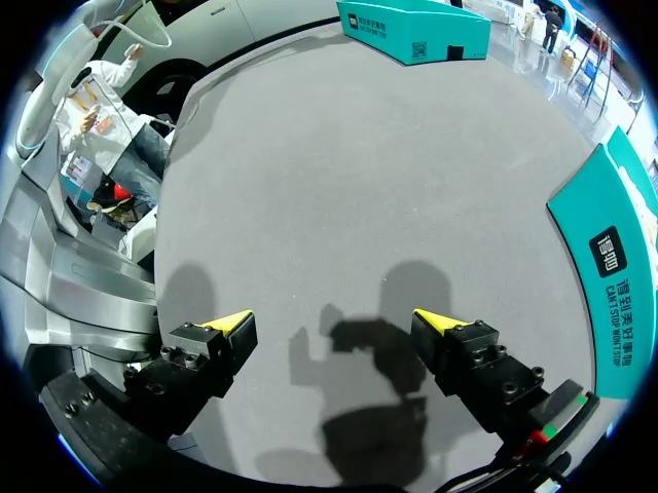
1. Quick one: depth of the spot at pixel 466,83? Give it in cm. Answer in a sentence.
It's about 30.3 centimeters away.
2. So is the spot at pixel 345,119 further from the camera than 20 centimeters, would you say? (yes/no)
Yes
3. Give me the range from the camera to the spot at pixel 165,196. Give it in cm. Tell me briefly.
About 35.9 centimeters from the camera.
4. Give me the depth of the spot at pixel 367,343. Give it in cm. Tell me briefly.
Around 19.6 centimeters.
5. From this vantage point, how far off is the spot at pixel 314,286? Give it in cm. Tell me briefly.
Looks like 23.0 centimeters.
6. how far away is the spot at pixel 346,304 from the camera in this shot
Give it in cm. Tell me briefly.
Roughly 21.5 centimeters.
